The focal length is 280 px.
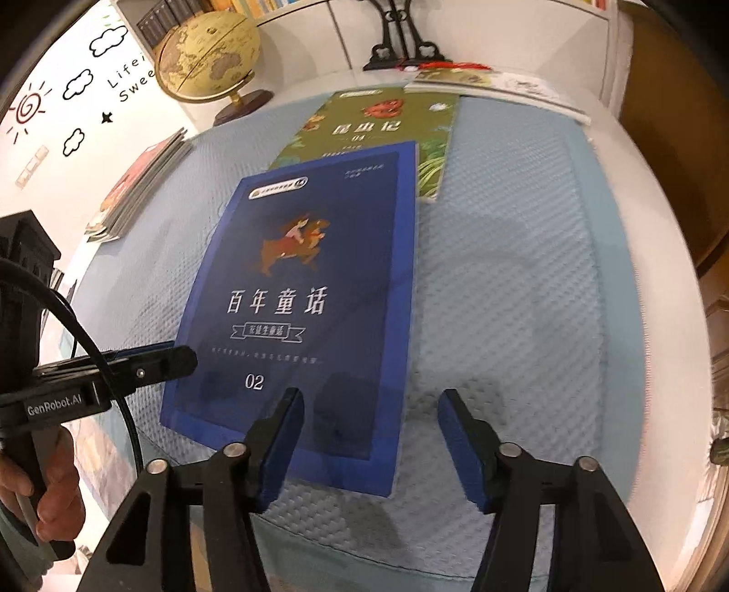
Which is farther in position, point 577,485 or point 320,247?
point 320,247

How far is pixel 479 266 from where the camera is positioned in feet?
0.455

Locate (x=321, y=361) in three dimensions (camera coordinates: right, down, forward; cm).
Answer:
(-2.3, 2.0, 13.6)

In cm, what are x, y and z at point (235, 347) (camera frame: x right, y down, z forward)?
(-7.8, 1.5, 15.3)

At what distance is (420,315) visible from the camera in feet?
0.448

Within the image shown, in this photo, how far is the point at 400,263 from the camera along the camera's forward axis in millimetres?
145

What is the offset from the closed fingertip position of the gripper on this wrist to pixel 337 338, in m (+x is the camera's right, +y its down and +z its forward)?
(-0.016, -0.028, 0.010)

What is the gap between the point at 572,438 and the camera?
9.6cm

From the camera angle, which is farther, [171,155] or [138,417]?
[171,155]

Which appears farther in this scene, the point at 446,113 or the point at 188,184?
the point at 188,184

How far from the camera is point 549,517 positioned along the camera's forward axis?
3.31 inches

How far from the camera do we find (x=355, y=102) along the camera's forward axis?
25.4 cm

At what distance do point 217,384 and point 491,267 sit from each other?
16.9 cm

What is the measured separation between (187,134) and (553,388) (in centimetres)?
79.2

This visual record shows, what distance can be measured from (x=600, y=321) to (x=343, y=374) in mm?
139

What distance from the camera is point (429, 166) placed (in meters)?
0.177

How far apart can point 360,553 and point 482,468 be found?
0.084m

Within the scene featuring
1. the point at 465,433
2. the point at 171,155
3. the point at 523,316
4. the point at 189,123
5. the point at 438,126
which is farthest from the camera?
the point at 189,123

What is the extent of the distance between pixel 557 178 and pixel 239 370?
0.249 meters

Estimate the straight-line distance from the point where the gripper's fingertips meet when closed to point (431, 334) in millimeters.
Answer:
42

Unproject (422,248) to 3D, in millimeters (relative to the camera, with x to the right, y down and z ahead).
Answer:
(30, -40, 150)

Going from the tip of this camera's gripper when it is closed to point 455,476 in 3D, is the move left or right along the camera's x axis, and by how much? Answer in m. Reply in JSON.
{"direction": "right", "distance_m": 0.038}

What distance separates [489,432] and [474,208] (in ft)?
0.431

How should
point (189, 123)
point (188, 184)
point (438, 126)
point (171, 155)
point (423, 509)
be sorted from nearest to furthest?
point (423, 509) < point (438, 126) < point (188, 184) < point (171, 155) < point (189, 123)

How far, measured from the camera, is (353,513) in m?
0.107

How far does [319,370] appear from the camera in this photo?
5.31 inches

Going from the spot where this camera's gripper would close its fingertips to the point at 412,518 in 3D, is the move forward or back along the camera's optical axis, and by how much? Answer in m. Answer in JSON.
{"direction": "back", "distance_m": 0.028}
